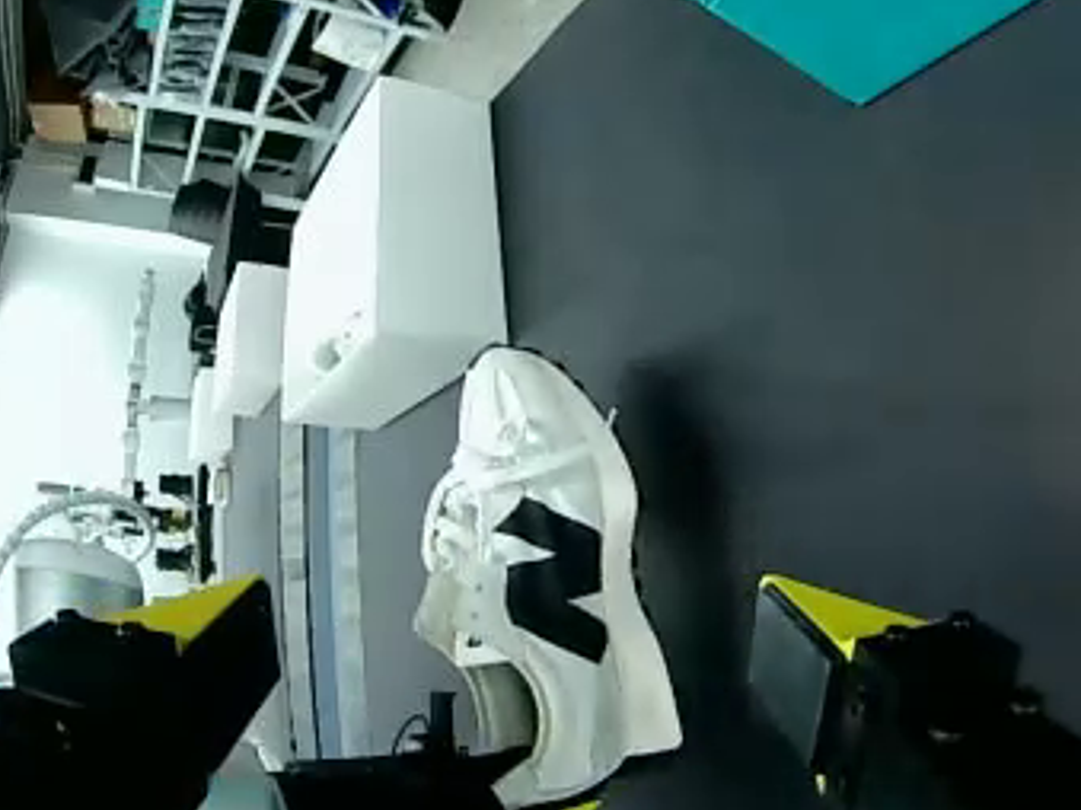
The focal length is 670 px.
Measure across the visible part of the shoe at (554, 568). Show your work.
Physical span ≈ 12.2 cm
Edges: (425, 593), (629, 555)
Span in pixels = √((629 − 425)² + (593 − 555)²) = 208 px
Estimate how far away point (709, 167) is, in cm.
44.9
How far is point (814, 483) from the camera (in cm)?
35.0
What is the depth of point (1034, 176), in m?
0.248
